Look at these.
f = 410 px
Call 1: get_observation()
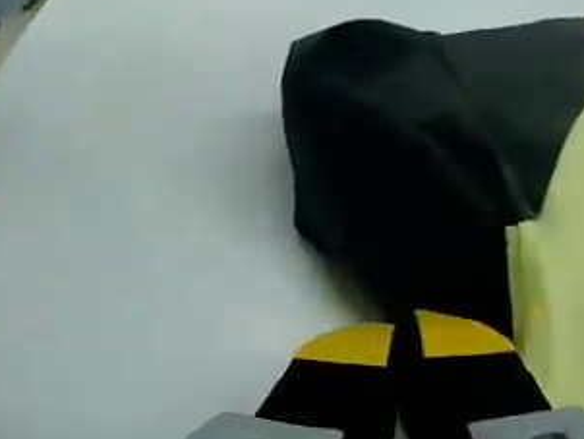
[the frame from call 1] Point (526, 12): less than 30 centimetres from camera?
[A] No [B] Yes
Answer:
B
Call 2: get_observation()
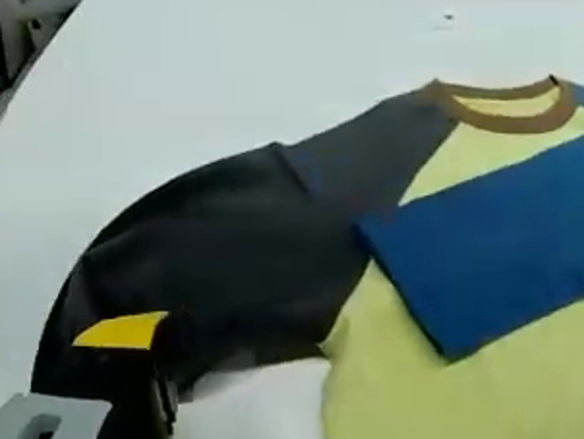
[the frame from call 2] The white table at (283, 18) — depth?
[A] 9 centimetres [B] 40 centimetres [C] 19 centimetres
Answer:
B
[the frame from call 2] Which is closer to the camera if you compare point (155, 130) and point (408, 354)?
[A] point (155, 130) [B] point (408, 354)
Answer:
B
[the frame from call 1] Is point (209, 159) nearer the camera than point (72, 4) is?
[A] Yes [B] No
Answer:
A
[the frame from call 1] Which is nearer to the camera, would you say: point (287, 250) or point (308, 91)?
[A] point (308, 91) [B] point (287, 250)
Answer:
A
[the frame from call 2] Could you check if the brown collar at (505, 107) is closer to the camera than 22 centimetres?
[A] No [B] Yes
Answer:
A
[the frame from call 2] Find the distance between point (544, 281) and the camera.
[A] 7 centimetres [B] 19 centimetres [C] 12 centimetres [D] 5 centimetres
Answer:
B
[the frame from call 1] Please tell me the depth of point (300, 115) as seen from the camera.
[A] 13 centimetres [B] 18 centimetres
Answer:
A
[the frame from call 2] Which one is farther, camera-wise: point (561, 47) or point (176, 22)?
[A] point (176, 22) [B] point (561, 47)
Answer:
A
